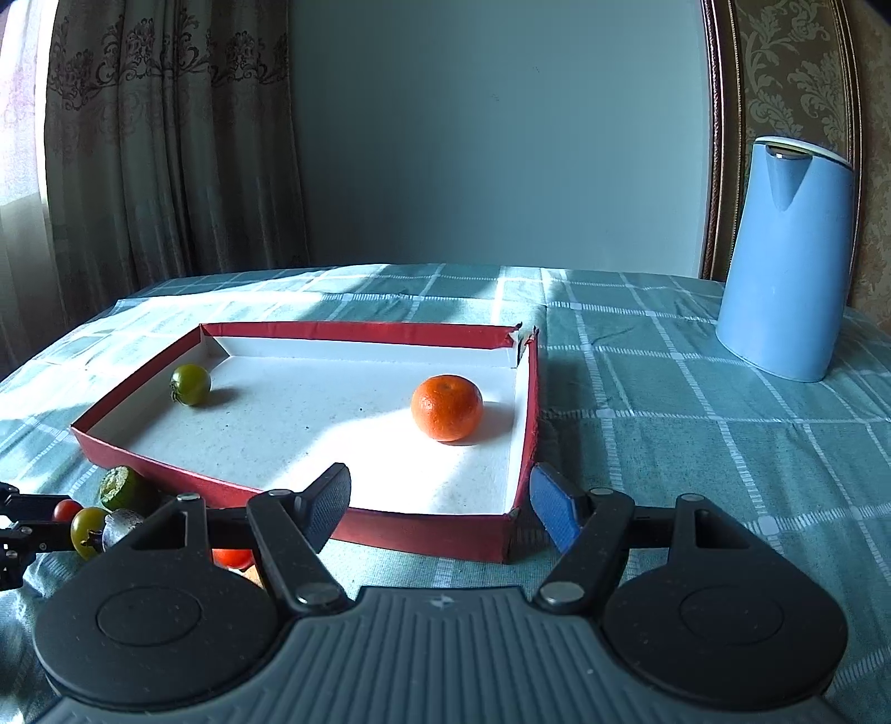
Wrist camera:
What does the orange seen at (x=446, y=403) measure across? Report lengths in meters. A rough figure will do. 0.04 meters
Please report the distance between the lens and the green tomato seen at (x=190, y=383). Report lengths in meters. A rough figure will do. 0.29 meters
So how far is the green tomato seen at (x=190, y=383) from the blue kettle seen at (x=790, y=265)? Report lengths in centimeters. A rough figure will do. 53 centimeters
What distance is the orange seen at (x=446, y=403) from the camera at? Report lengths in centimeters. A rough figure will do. 25 centimeters
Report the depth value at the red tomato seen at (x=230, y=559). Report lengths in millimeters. 152 millimeters
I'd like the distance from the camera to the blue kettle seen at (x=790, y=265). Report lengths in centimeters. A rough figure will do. 28 centimeters
